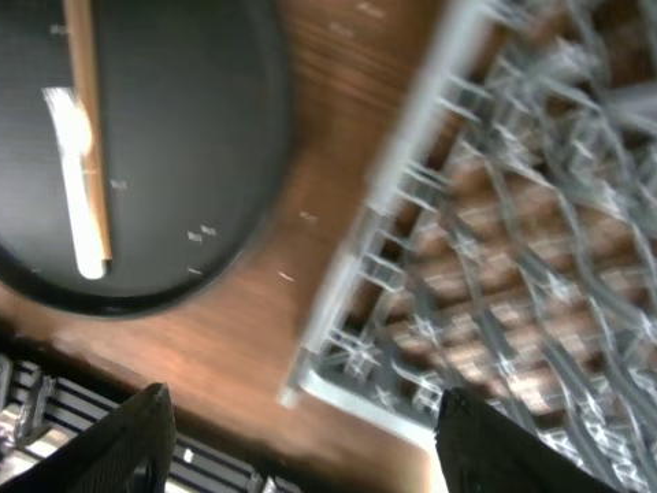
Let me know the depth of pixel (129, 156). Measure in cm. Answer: 36.1 centimeters.
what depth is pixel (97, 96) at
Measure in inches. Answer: 13.9 inches.
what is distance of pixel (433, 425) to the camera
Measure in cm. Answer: 35.3 centimeters.
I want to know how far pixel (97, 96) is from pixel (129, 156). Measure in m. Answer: 0.054 meters.
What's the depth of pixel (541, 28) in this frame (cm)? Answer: 29.6 centimeters.
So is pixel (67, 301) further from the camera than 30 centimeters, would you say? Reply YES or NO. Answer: YES.
